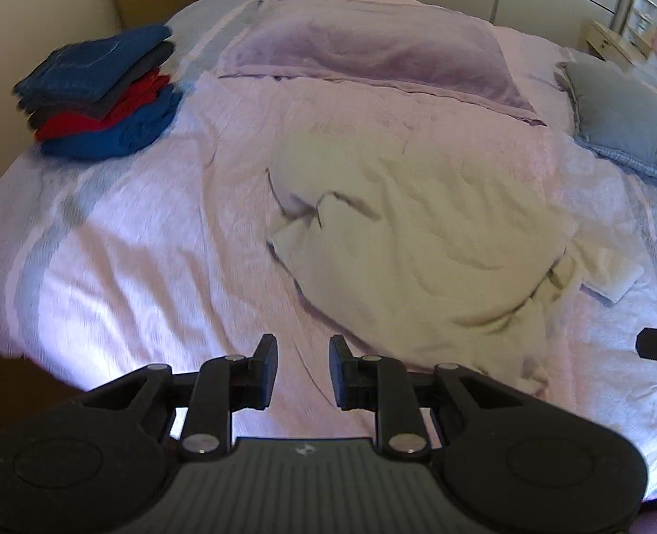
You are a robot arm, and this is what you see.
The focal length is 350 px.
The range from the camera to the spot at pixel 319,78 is 28 inches.
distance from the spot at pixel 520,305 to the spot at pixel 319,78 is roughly 24 inches
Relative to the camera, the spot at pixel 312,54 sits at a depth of 27 inches.
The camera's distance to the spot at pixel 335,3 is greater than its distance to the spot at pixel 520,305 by 13 inches.
